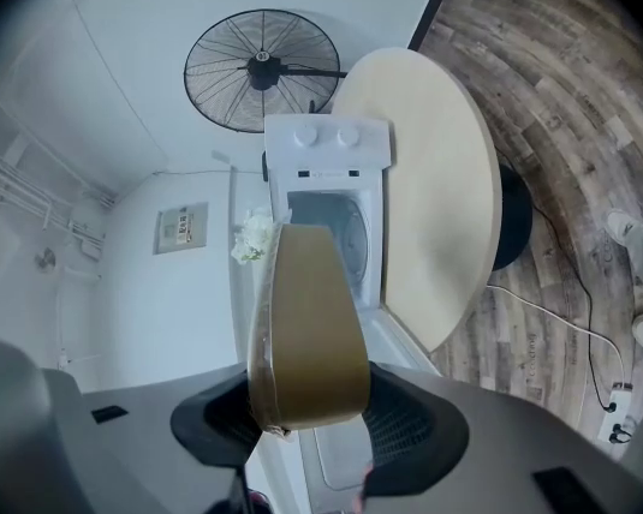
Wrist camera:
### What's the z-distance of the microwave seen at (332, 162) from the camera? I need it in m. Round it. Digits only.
0.33

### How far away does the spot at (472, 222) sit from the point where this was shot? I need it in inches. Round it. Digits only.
8

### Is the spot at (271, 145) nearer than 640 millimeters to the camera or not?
Yes.

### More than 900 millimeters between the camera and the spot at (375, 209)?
No.

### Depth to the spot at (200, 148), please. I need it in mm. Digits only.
1446

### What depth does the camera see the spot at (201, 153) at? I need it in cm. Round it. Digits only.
150

